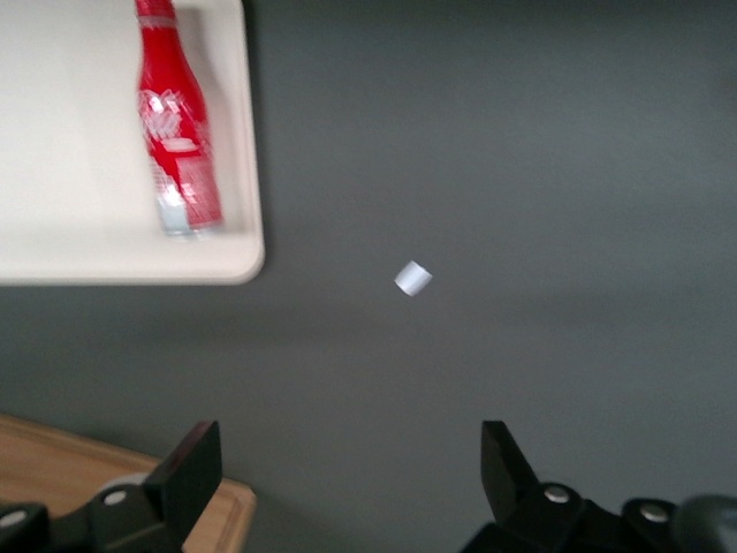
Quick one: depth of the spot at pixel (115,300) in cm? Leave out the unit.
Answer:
44.1
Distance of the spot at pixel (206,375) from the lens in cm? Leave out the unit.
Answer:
46.6
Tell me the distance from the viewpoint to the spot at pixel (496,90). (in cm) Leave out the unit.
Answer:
38.6
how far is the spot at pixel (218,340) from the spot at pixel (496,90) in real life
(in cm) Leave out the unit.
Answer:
35.8
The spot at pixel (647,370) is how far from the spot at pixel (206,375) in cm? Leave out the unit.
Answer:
46.9
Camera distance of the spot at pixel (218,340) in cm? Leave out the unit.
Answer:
45.5
